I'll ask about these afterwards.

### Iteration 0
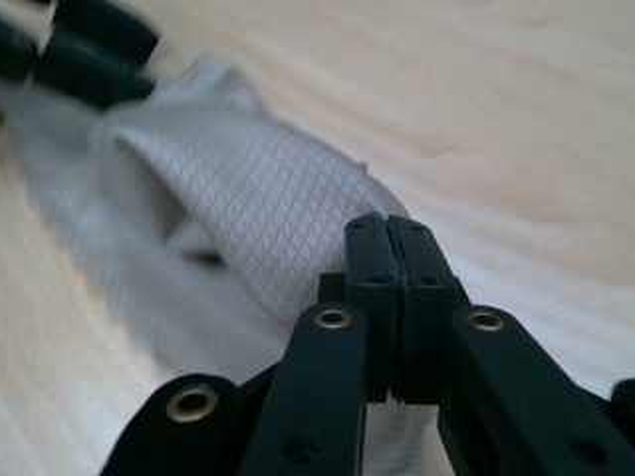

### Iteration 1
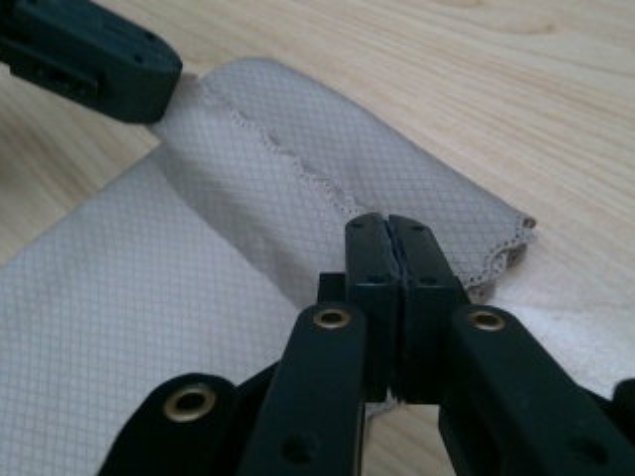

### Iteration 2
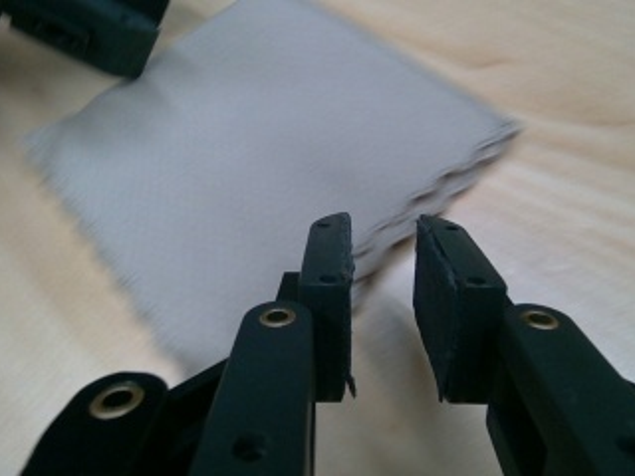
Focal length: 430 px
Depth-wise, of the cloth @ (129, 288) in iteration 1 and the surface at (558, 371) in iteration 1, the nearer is the surface at (558, 371) in iteration 1.
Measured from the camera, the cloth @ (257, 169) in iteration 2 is 15.0 centimeters away.
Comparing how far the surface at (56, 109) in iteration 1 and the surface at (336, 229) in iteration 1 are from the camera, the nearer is the surface at (336, 229) in iteration 1.
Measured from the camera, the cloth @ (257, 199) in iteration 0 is 11.2 centimeters away.
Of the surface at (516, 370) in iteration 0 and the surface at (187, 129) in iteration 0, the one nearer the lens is the surface at (516, 370) in iteration 0.
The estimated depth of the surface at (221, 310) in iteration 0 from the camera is 13.0 centimeters.
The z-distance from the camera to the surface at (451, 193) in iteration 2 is 13.6 centimeters.
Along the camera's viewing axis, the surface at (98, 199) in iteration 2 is 15.5 centimeters out.
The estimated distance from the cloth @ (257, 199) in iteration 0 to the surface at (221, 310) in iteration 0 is 3.8 centimeters.
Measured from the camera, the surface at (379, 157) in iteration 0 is 17.6 centimeters away.
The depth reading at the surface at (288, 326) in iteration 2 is 7.0 centimeters.
